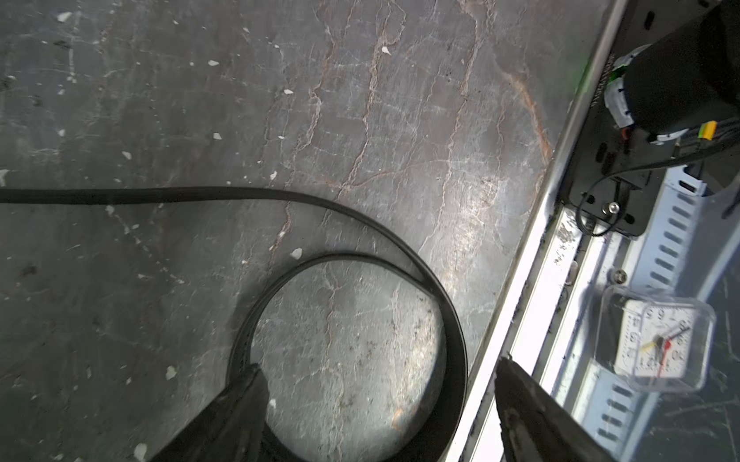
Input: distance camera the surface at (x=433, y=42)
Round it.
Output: 23 cm, roughly.
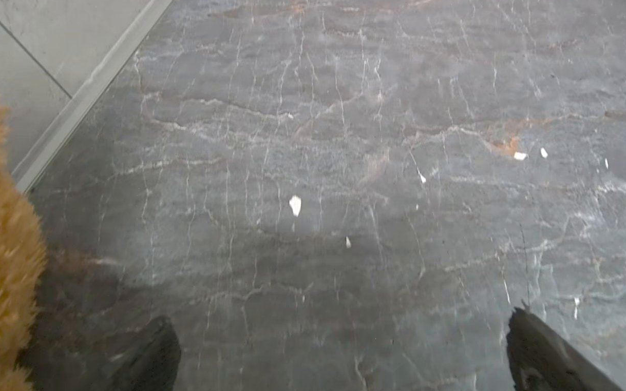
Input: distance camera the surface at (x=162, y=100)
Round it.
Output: 23 cm, roughly.
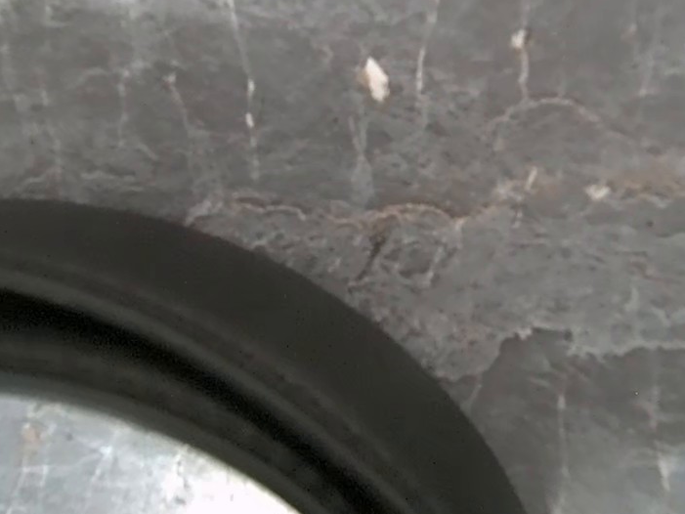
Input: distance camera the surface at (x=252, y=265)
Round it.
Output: 10 cm, roughly.
